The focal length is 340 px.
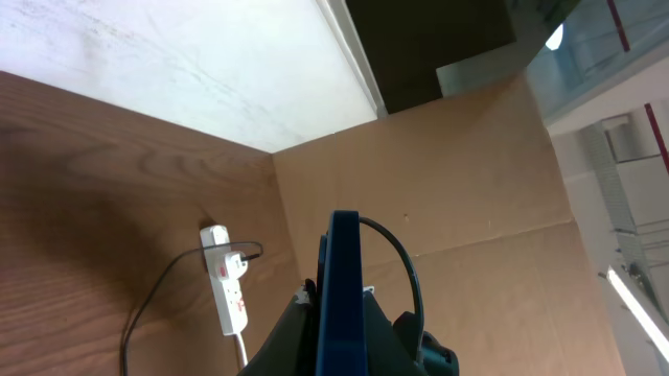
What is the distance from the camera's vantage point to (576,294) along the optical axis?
2.759 feet

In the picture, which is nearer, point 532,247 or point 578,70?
point 532,247

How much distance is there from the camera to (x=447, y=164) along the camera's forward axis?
94.1 centimetres

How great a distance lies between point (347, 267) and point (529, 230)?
0.944 meters

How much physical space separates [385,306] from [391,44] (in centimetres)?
69.0

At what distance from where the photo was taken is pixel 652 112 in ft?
7.704

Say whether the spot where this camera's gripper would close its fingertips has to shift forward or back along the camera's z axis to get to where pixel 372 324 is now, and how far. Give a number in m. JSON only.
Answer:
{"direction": "back", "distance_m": 0.022}

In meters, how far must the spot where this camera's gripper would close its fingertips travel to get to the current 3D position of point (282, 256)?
0.920

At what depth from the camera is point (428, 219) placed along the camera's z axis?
95.3 centimetres

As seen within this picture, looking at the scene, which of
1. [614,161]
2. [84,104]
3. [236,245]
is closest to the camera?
[84,104]

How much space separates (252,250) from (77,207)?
437 millimetres

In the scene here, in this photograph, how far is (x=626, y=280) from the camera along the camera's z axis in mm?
2447

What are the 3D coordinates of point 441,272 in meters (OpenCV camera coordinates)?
(0.289, 0.231, 0.938)

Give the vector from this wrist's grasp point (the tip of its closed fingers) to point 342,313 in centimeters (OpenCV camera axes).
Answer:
(0.2, -0.8, -2.4)

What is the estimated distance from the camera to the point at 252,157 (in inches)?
37.90

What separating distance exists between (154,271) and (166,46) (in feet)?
1.076

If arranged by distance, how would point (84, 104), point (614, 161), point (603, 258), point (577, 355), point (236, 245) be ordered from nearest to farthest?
point (84, 104), point (236, 245), point (577, 355), point (614, 161), point (603, 258)

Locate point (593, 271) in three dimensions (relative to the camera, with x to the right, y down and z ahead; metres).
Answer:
(0.635, 0.205, 0.833)

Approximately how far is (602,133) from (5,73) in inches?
135.73

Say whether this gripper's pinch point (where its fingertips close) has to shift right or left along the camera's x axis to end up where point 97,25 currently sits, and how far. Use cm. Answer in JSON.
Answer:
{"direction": "left", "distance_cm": 25.2}

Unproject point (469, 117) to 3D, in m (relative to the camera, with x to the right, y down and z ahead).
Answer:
(0.364, -0.195, 0.929)

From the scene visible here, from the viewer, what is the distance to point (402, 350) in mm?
65

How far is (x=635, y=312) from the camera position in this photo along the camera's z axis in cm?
221.0

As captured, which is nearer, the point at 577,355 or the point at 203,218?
the point at 203,218

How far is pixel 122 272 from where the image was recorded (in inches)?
18.31

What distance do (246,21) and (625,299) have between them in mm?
3065

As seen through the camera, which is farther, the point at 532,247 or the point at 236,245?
the point at 532,247
